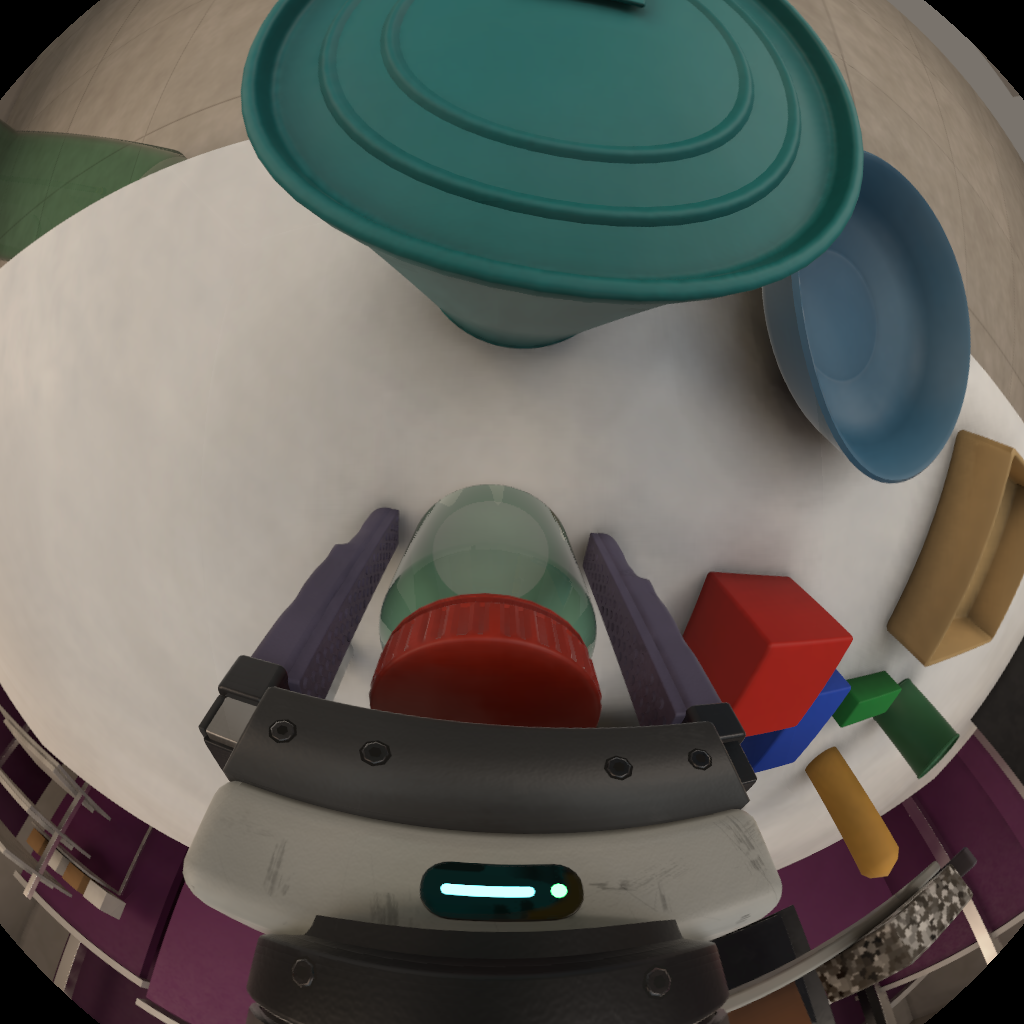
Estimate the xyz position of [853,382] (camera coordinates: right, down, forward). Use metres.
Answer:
(0.167, -0.063, 0.136)

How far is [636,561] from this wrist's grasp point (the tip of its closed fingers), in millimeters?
66

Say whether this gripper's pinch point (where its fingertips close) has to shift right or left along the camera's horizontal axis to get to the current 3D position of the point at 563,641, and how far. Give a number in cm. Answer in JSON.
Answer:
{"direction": "right", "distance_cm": 1.9}

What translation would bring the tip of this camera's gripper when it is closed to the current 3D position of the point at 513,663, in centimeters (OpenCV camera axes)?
(0.8, 2.1, -8.8)

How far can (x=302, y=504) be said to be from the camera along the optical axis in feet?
0.52

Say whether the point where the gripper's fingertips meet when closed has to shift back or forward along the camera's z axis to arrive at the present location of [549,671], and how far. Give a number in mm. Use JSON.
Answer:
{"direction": "back", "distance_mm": 87}

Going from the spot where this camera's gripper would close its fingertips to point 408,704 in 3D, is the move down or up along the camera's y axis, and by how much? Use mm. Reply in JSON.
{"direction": "down", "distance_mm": 34}

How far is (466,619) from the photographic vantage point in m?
0.08

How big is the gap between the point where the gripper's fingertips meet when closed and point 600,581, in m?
0.05

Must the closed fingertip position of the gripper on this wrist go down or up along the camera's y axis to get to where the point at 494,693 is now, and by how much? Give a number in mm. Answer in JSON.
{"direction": "down", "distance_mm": 29}

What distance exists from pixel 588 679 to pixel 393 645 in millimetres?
45

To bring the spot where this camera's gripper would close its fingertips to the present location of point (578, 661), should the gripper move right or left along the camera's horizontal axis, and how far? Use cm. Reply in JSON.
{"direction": "right", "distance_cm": 2.3}

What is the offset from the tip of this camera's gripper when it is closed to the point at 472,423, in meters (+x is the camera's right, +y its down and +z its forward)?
(-0.007, -0.045, -0.018)

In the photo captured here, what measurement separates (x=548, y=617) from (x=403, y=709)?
4.2 centimetres

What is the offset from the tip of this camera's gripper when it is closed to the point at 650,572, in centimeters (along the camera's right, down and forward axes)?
(7.3, 1.7, 0.9)

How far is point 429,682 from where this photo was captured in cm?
8.1

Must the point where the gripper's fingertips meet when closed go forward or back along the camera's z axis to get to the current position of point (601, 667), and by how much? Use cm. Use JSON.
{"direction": "forward", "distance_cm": 3.0}

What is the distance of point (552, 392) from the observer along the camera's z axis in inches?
5.76

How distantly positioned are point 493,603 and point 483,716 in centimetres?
2.8

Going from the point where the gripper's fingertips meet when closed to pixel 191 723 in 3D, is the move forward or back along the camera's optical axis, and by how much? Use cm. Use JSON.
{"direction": "forward", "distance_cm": 5.8}
